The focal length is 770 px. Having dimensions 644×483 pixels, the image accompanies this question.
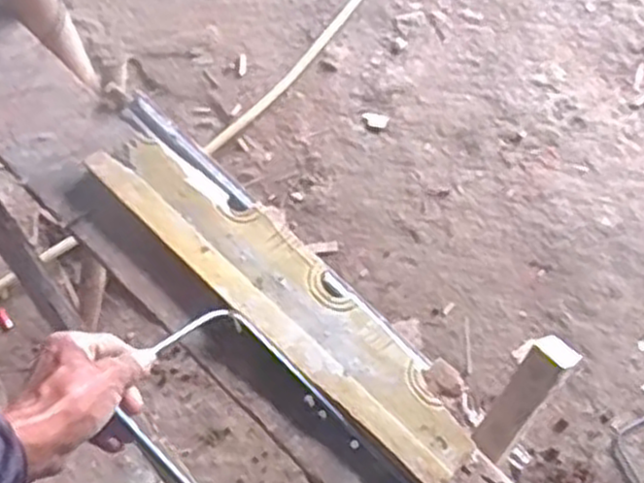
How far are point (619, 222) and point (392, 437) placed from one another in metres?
1.088

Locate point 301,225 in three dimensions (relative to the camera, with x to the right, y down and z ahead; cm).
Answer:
(-4.2, -3.3, 159.6)

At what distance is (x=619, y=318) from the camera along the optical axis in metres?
1.493

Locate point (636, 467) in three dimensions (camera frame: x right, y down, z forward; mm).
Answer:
(584, 421, 1393)

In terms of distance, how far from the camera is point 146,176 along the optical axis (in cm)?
75.6

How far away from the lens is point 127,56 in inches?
71.48

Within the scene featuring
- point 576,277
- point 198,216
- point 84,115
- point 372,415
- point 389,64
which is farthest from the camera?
point 389,64

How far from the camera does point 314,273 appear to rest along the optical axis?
2.353 ft

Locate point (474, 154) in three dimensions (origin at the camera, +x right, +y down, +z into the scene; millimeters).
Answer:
(325, -185, 1634)

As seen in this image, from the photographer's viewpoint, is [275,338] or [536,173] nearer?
[275,338]

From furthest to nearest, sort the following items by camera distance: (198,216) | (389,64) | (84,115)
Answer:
(389,64) > (84,115) > (198,216)

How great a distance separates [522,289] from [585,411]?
0.265 meters

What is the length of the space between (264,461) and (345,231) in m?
0.486

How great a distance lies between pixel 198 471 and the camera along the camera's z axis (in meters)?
1.441

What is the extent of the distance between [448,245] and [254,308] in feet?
3.079

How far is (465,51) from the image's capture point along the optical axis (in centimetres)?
174.1

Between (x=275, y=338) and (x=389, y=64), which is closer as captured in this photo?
(x=275, y=338)

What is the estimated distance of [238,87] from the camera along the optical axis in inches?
68.90

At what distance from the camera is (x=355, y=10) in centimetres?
181.0

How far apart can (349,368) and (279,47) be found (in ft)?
4.143

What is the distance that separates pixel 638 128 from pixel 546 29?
0.307 metres

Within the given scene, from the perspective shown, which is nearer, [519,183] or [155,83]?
[519,183]

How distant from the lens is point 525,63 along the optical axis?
1706mm
